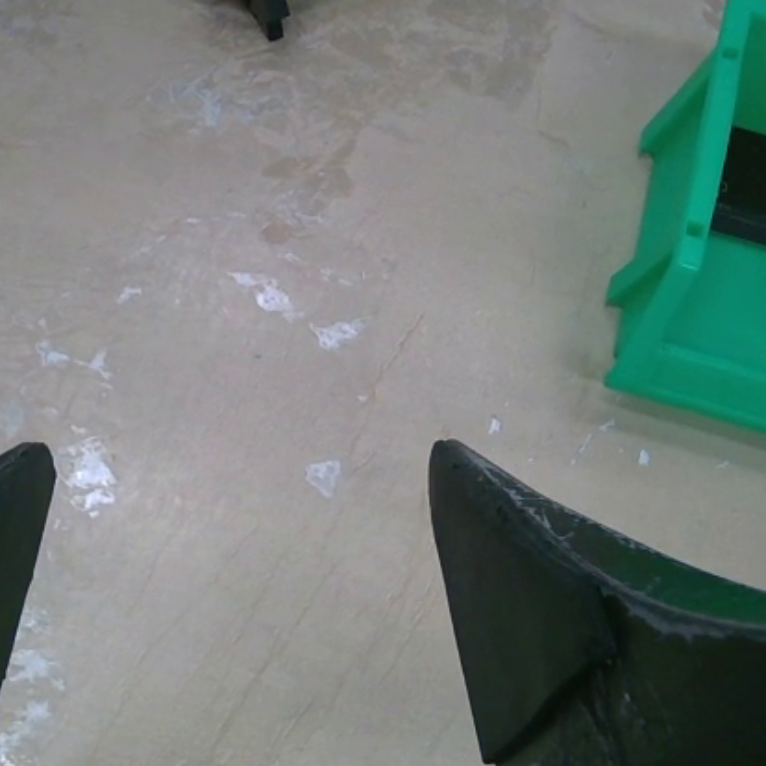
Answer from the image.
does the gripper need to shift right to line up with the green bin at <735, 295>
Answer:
Yes
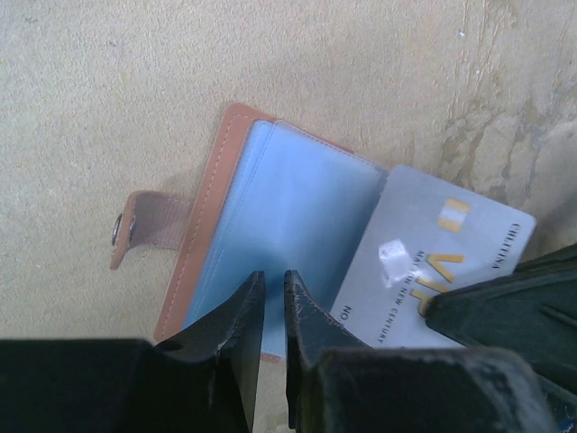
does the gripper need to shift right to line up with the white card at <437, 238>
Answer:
Yes
